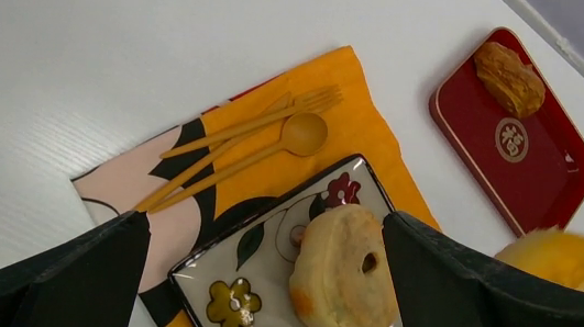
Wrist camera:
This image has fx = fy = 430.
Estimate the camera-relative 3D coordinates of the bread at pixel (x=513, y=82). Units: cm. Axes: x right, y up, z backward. [26.4, 10.1, -48.9]
